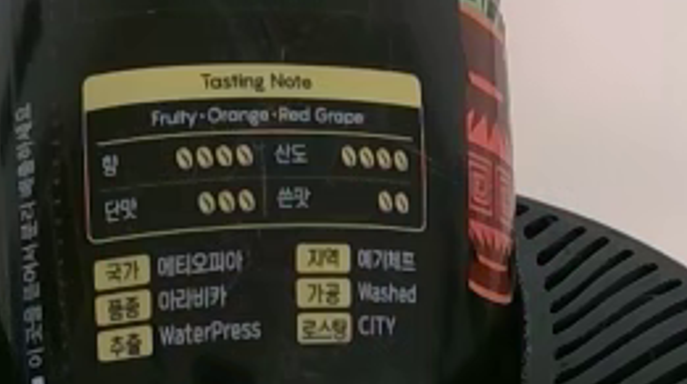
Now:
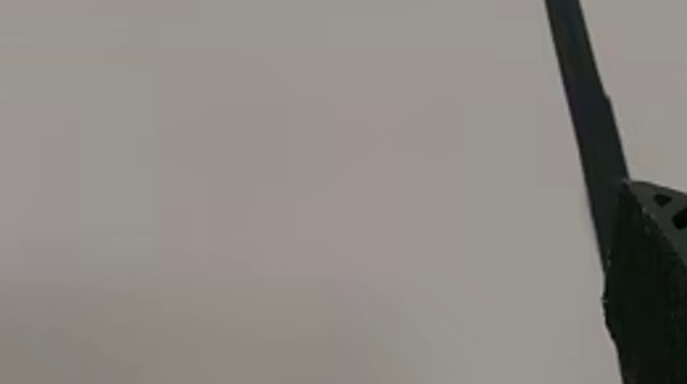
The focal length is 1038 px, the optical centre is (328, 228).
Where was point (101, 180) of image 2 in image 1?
out of view
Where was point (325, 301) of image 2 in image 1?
out of view
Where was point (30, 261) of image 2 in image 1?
out of view
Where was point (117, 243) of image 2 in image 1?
out of view
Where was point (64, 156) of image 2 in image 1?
out of view
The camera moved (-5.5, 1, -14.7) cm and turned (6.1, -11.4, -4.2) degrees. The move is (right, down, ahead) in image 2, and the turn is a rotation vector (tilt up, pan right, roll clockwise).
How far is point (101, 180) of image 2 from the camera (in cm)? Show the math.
Match in image 1: out of view, so can't triangulate
Estimated depth ≈ 44.0 cm
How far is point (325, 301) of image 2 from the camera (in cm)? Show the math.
Match in image 1: out of view, so can't triangulate
Estimated depth ≈ 39.8 cm
